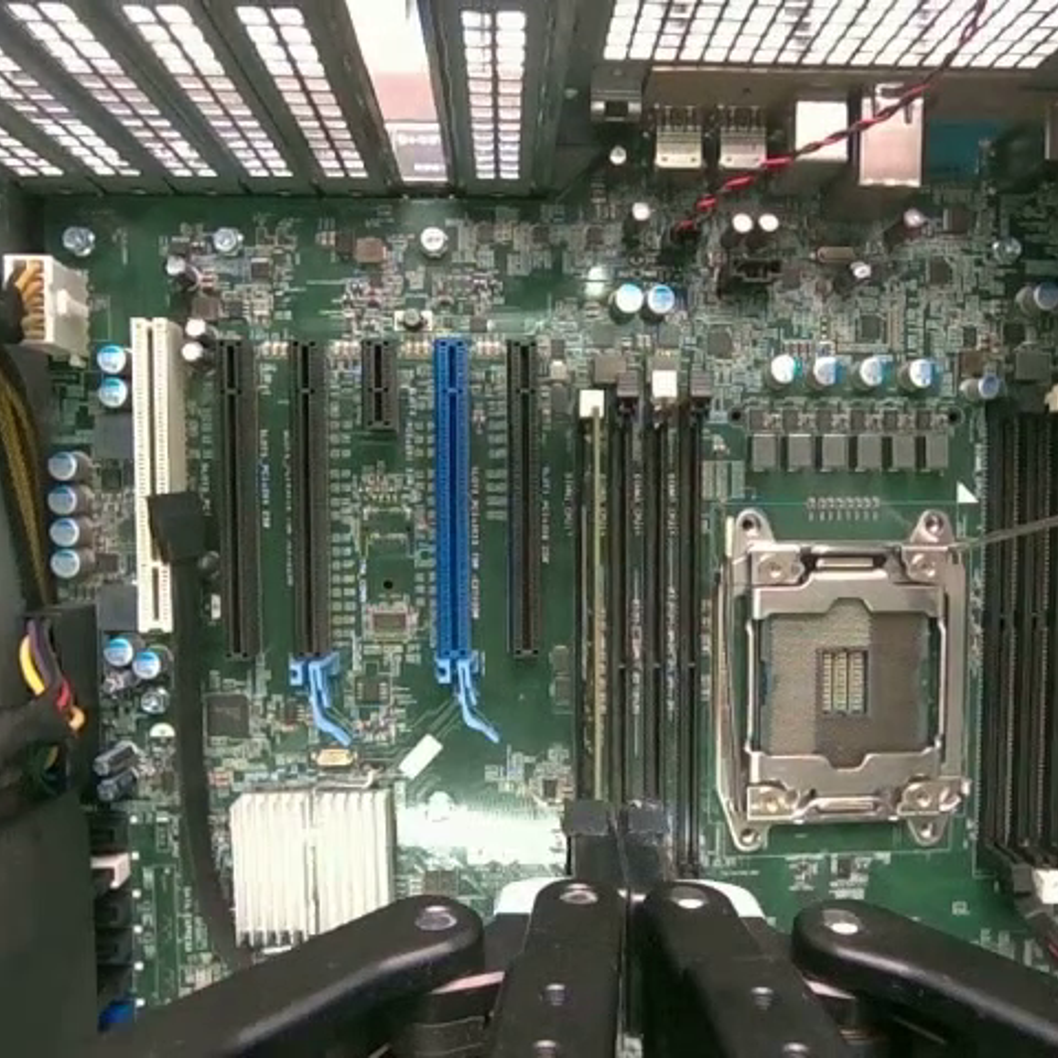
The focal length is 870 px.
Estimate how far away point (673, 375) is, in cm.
23.8
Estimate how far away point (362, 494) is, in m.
0.253
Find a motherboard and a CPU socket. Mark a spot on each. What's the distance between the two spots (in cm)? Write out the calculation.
Motherboard: pixel (602, 494), depth ≈ 25.5 cm
CPU socket: pixel (843, 638), depth ≈ 25.9 cm
Offset in the image plane ≈ 8.4 cm
Depth offset = 25.9 - 25.5 = 0.4 cm
Total distance = √(offset in the image plane² + depth offset²) = √(8.4² + 0.4²) = 8.4 cm
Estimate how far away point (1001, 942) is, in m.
0.269
